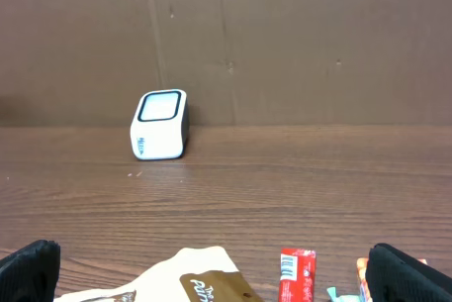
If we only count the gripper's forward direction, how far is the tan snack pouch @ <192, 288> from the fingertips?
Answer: The along-axis distance from the fingertips to the tan snack pouch @ <192, 288> works out to 4.9 in.
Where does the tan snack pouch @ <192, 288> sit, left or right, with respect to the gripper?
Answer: The side of the gripper that the tan snack pouch @ <192, 288> is on is the left.
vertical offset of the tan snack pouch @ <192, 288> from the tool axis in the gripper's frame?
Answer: Aligning the fingers with the tan snack pouch @ <192, 288>, as seen in the wrist camera, takes a vertical move of 6.2 in down.
